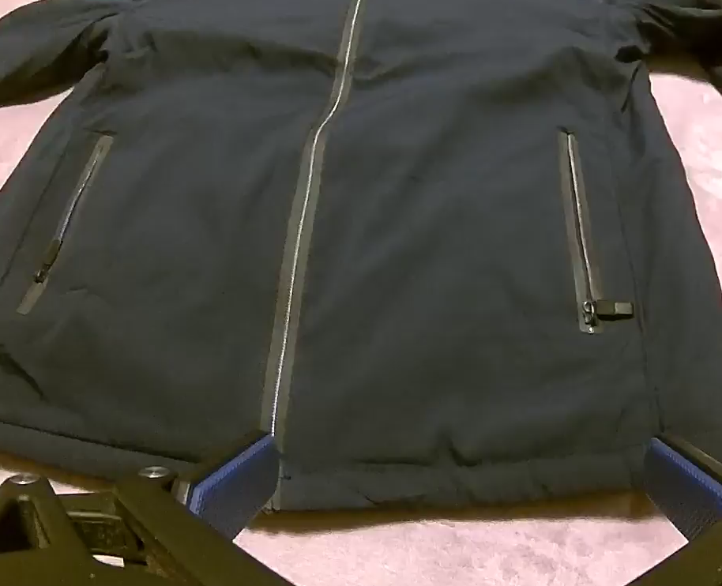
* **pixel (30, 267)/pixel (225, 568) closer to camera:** Pixel (225, 568)
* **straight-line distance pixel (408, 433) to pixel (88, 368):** 190 millimetres
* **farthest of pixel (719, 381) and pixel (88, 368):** Pixel (88, 368)
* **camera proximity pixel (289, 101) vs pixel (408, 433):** Pixel (408, 433)
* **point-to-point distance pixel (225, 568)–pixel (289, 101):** 414 millimetres
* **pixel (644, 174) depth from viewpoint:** 362 millimetres
